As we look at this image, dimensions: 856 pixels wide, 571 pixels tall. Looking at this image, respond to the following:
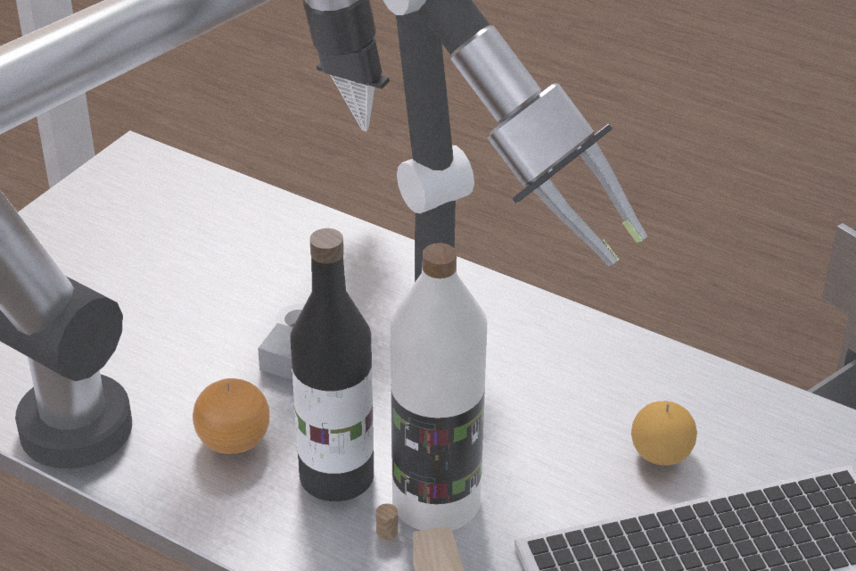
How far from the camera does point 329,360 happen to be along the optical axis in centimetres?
146.2

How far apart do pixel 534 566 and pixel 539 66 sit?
225.3 centimetres

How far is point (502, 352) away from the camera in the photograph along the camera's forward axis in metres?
1.754

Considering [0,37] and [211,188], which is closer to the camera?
[211,188]

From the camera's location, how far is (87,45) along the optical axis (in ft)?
4.664

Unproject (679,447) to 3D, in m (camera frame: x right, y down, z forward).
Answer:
(0.250, 0.161, 1.586)

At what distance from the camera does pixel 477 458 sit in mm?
1517

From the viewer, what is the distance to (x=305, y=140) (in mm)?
3380

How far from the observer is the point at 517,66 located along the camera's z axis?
1370 millimetres

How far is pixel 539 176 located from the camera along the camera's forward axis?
4.502ft

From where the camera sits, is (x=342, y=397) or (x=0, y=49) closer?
(x=0, y=49)

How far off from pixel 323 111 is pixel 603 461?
1965 mm

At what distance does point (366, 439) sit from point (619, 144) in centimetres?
193.8

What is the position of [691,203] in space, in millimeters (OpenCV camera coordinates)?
(532, -165, 3212)

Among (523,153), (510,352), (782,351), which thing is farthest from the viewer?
(782,351)

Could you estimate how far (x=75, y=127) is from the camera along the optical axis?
2784 mm

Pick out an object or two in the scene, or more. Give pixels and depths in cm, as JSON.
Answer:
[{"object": "cylinder", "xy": [387, 521], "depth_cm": 152.6}]

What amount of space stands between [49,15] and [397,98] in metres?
1.043
